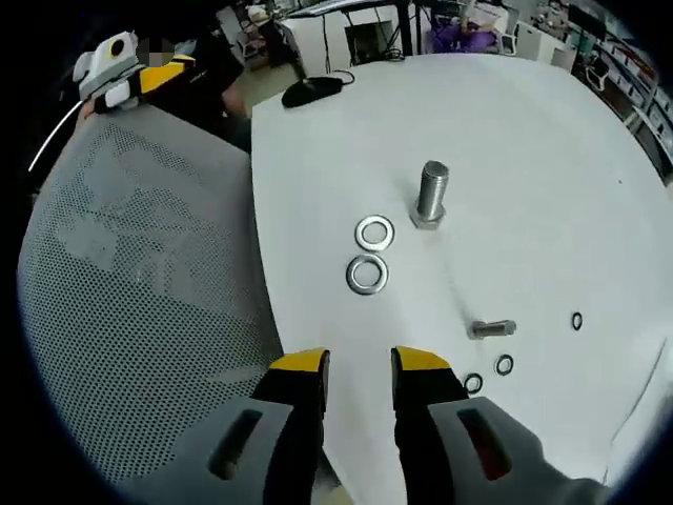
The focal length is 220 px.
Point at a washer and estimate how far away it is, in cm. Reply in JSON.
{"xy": [372, 220], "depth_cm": 20.8}
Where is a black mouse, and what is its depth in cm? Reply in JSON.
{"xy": [309, 89], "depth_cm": 30.6}
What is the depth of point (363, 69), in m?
0.353
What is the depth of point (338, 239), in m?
0.209
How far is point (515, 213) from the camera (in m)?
0.182
